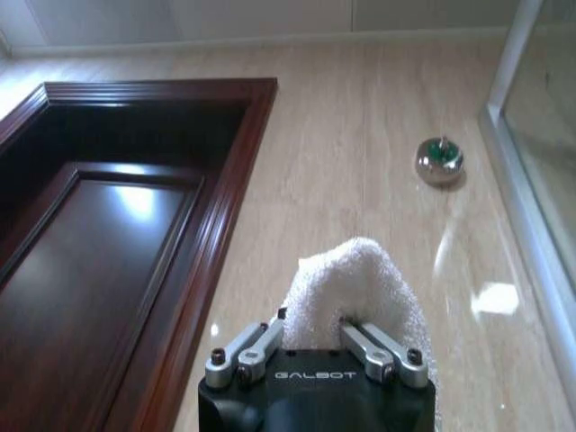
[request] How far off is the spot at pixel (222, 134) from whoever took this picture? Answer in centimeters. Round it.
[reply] 87 cm.
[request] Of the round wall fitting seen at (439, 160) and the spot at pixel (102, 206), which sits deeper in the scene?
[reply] The spot at pixel (102, 206).
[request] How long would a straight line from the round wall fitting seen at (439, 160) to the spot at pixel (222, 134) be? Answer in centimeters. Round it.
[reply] 58 cm.
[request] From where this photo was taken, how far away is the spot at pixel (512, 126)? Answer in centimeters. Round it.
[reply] 58 cm.
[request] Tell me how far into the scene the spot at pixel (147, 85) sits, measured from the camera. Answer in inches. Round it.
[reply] 36 in.
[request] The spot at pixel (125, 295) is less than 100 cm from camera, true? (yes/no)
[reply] Yes.
